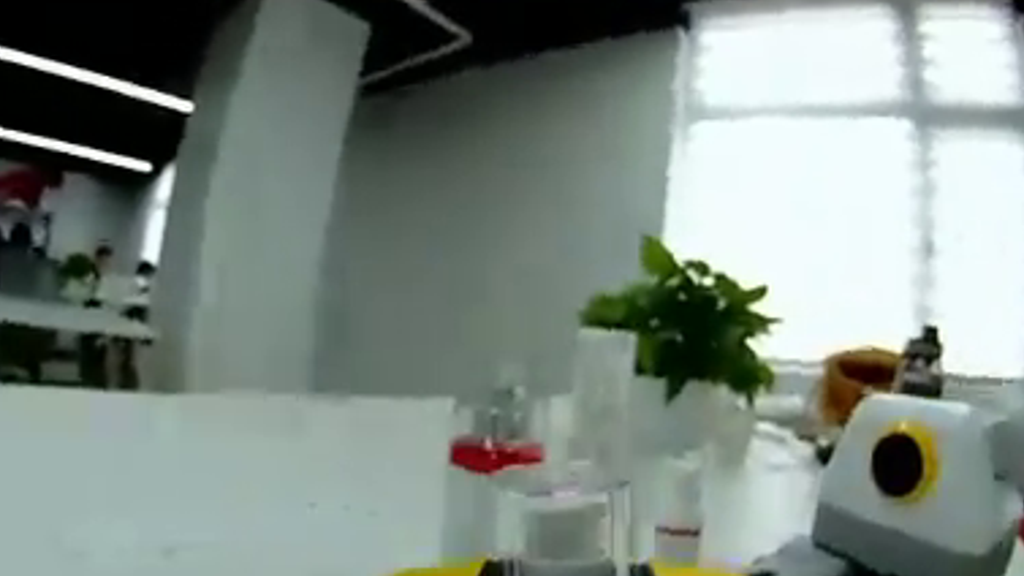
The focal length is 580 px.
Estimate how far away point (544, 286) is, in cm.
286.7
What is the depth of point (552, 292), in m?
2.84
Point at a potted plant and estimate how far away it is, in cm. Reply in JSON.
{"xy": [696, 319], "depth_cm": 96.0}
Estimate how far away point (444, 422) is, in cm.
101.3
